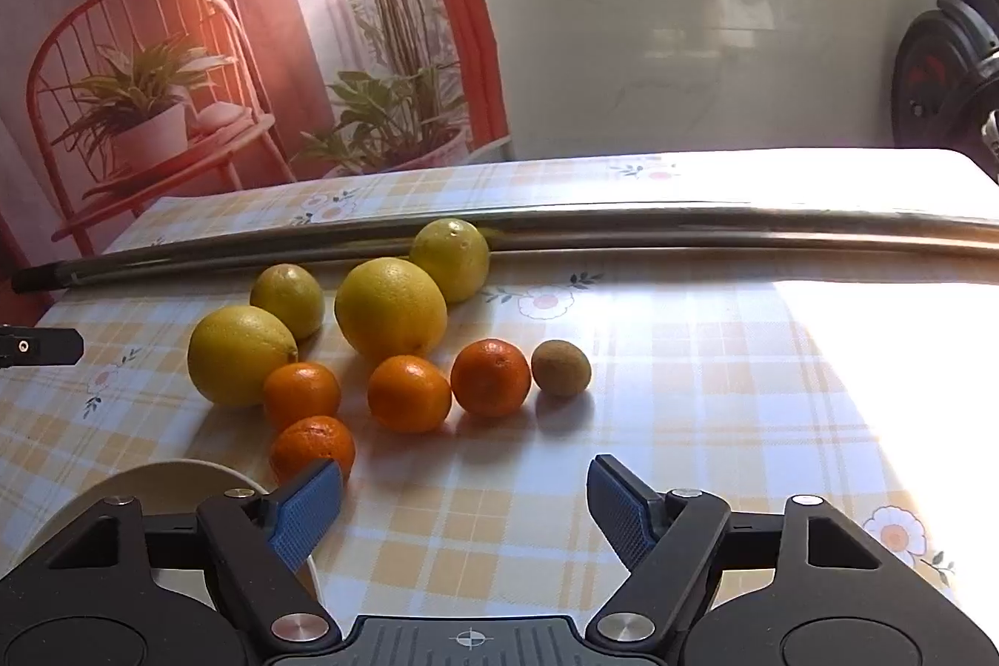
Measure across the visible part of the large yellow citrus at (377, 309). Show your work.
True size ≈ 5.6 cm
Opposite edges: (335, 316), (444, 300)
Size in the image = sqrt((444 - 335)^2 + (316 - 300)^2) = 110 px
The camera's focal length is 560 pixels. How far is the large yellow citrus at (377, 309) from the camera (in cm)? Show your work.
Depth = focal length * true size / size in the image = 560 * 5.6 / 110 = 28.5 cm
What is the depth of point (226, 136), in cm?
87.9
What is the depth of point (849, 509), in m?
0.174
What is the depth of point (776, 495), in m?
0.190
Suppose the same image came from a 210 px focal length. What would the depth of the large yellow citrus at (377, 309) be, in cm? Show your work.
Depth = focal length * true size / size in the image = 210 * 5.6 / 110 = 10.7 cm
